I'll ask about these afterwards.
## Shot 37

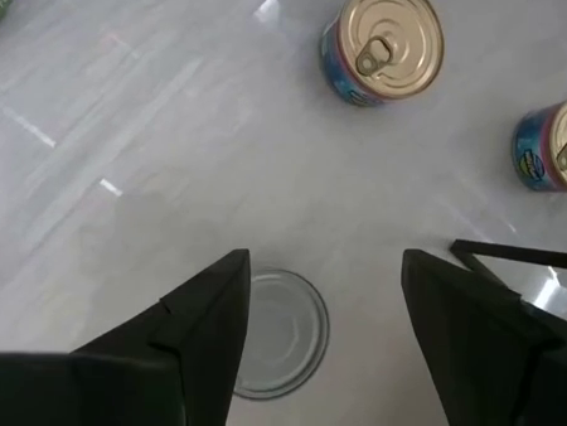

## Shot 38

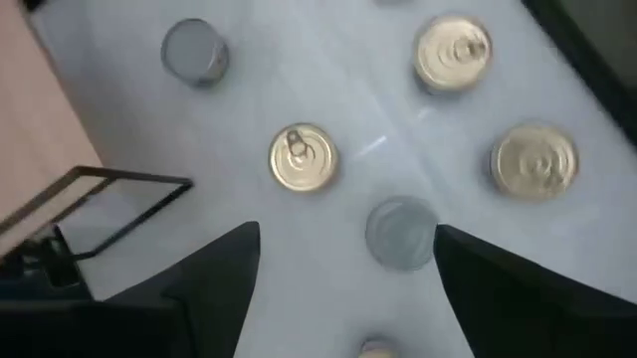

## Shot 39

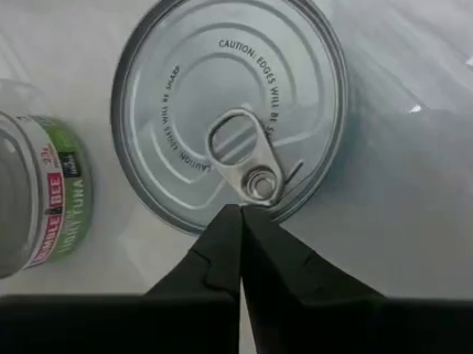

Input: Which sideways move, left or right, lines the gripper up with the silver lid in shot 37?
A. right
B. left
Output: B
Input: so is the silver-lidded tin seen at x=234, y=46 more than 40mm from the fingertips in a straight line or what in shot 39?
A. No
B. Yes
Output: B
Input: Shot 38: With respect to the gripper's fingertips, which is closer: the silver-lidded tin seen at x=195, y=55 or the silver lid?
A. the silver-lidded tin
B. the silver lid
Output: B
